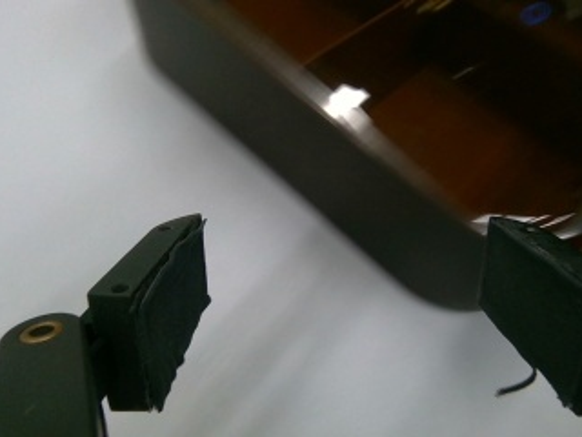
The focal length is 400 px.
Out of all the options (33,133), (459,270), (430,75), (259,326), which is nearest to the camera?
(459,270)

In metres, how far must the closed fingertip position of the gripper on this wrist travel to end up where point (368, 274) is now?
0.068

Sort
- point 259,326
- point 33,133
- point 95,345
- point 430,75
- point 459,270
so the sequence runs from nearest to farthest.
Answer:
point 95,345, point 459,270, point 259,326, point 33,133, point 430,75

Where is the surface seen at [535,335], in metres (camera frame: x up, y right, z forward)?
(-0.023, 0.049, 0.076)

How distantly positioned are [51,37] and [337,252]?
204 millimetres

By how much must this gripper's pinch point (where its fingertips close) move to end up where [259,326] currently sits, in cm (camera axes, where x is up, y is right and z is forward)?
(-3.7, -2.8, 4.9)

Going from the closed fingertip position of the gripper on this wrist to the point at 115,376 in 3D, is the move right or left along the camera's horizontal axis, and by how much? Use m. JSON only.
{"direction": "left", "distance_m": 0.046}

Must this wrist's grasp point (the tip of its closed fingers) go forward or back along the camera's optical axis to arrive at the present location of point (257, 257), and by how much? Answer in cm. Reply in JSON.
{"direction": "forward", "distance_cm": 6.3}

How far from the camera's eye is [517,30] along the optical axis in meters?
0.188

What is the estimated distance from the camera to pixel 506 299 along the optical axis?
0.279 feet

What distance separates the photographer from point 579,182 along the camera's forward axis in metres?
0.202

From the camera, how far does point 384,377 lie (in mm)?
155

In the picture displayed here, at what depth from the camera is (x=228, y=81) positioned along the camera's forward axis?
0.169 m

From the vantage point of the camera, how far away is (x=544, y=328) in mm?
73

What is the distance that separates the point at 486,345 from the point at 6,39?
29.4 centimetres

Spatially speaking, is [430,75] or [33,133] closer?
[33,133]

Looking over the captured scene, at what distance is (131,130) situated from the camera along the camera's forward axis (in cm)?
20.4

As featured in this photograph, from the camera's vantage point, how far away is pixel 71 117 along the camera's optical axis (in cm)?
20.5

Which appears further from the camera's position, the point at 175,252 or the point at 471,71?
the point at 471,71

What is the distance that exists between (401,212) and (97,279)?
124 millimetres

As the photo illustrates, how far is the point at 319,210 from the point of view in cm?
18.3

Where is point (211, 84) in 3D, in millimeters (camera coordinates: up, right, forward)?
(61, -36, 182)

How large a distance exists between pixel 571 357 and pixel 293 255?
0.396 ft

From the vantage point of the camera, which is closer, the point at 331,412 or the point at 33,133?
the point at 331,412

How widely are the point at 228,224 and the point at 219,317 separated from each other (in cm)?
4.2

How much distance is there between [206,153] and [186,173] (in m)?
0.015

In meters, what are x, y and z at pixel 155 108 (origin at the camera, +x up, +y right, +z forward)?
(0.058, -0.071, 0.212)
